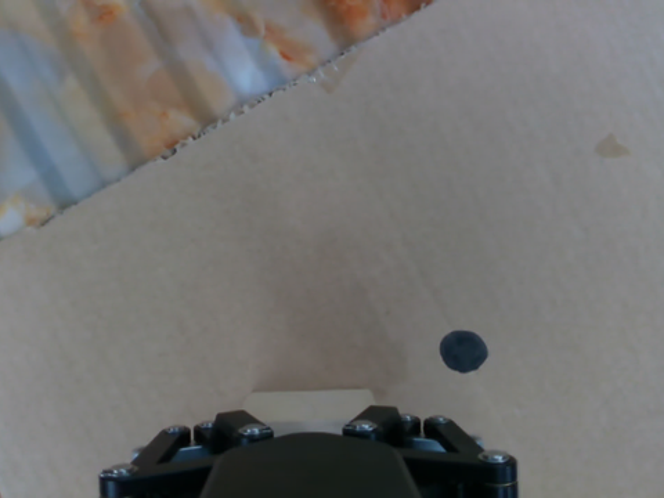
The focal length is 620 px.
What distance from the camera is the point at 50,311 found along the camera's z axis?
29.9 centimetres

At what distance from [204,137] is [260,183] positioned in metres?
0.04

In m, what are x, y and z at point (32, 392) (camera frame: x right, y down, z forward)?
(-0.145, 0.069, 0.298)

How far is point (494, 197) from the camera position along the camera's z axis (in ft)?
1.02

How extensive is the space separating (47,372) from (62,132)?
0.12 m

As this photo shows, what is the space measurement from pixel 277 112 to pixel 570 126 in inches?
5.72

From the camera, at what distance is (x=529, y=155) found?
31.4 cm

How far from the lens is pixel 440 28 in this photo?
0.31 metres

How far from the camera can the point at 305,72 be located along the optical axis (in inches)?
12.30

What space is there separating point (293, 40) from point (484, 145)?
4.26 inches

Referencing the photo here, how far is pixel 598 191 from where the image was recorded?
1.034 feet

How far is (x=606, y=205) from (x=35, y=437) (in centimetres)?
30.2

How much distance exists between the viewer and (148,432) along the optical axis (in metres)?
0.30

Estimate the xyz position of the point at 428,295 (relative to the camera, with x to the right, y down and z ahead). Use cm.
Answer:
(4.7, 2.3, 31.0)

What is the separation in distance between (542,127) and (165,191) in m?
0.19

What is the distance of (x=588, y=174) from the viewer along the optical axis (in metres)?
0.32

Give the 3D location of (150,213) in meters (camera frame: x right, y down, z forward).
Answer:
(-0.089, -0.017, 0.303)

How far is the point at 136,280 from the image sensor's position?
0.990 feet
